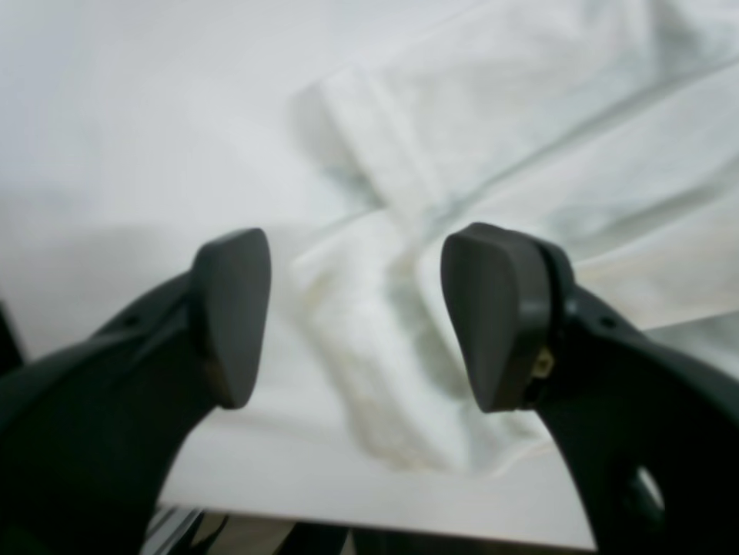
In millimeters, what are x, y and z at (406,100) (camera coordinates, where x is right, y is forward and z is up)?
(14, 160, 68)

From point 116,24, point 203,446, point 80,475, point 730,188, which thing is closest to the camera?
point 80,475

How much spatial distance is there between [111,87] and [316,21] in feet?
0.388

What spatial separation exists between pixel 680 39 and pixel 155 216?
0.772 feet

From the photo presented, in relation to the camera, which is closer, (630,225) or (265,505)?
(630,225)

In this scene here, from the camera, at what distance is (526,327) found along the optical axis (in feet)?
0.240

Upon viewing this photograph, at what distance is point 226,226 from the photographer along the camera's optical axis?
20.9 cm

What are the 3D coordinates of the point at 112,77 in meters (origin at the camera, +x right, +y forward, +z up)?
(-0.128, 0.209, 0.099)

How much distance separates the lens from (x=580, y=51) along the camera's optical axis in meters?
0.136

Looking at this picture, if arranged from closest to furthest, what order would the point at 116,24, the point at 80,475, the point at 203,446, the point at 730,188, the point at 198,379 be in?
the point at 80,475 < the point at 198,379 < the point at 730,188 < the point at 116,24 < the point at 203,446

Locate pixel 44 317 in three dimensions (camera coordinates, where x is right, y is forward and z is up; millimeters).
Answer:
(-219, 284, -27)

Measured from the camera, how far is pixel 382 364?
186 millimetres

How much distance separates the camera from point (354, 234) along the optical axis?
0.183 metres

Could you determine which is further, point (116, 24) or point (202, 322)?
point (116, 24)

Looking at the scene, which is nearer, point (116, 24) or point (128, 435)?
point (128, 435)

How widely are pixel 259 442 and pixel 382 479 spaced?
0.076 m

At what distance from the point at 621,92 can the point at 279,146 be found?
0.133 m

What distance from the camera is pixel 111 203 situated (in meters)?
0.234

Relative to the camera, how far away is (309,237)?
193 millimetres

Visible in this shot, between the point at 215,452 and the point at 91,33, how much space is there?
239 millimetres

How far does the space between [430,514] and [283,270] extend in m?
0.146

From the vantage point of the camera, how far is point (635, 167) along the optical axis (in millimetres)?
137

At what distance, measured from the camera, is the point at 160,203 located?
221 mm
